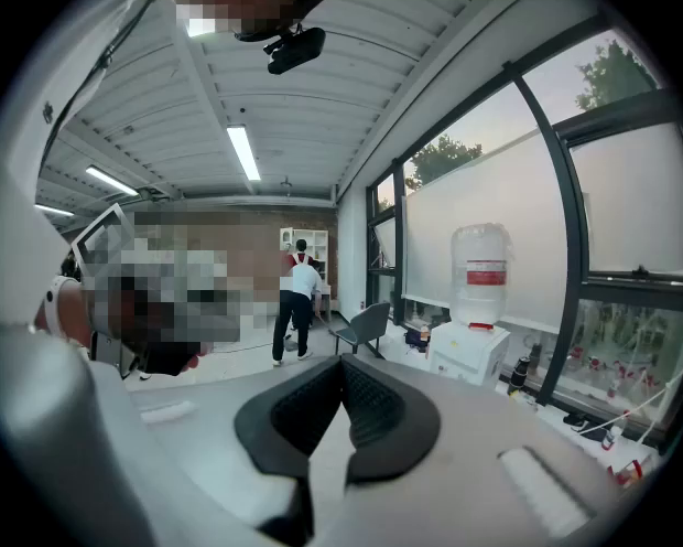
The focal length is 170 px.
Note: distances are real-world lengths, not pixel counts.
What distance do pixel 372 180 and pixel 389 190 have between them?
1.584ft

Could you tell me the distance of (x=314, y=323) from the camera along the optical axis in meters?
3.134

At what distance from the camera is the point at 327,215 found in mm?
3689

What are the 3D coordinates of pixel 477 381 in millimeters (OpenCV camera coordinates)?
(547, 433, 486)

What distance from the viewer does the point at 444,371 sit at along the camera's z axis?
66.2 centimetres

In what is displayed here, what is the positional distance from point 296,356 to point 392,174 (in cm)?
285.0

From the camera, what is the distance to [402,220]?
1958 millimetres

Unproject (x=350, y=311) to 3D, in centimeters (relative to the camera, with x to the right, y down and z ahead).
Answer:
(17.2, 69.8, 299.3)

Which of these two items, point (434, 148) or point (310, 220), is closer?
point (434, 148)

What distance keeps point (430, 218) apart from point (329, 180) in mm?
2282

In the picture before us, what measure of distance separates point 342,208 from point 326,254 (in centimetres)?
103.3

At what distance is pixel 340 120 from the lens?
61.82 inches

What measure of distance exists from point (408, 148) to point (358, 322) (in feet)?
7.018

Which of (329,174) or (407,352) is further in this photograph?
(329,174)

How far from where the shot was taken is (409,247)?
6.312 feet

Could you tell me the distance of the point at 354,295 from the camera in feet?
9.419

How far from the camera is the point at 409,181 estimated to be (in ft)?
6.066

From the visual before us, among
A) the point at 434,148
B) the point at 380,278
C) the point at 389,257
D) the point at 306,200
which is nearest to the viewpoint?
the point at 434,148

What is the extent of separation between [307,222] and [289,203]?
57.6cm

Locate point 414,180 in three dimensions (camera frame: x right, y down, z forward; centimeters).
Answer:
(88.1, -112.0, 174.9)

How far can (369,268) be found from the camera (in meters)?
2.859

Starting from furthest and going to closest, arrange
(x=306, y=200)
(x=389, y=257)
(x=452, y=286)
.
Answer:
(x=306, y=200) → (x=389, y=257) → (x=452, y=286)

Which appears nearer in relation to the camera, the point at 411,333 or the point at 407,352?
the point at 407,352
